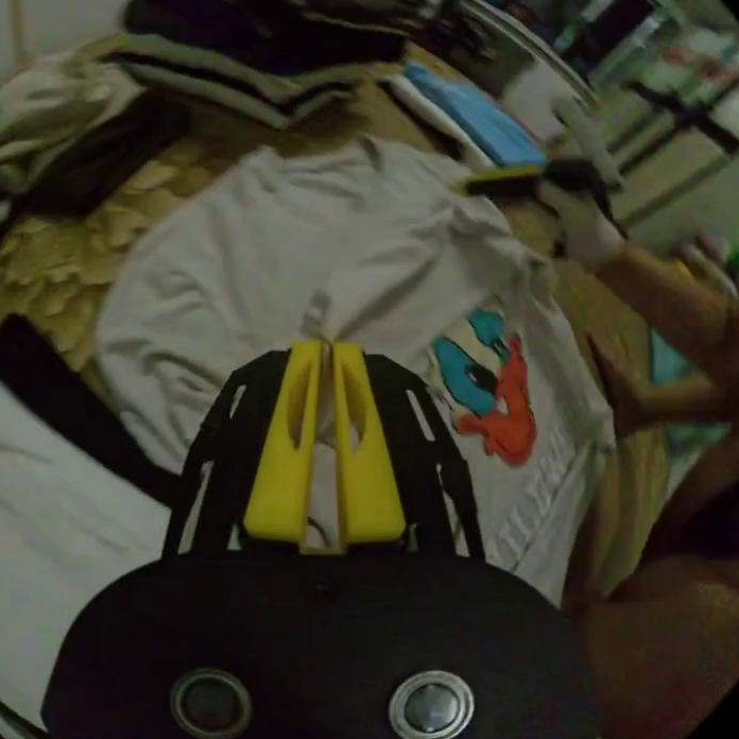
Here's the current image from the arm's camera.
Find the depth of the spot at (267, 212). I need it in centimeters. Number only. 29.2
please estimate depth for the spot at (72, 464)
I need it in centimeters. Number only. 13.1
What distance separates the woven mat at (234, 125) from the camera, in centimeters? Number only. 32.1
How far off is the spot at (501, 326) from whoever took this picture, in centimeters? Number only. 42.3
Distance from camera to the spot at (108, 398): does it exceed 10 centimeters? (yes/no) yes
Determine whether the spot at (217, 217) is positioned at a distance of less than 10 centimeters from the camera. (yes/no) no
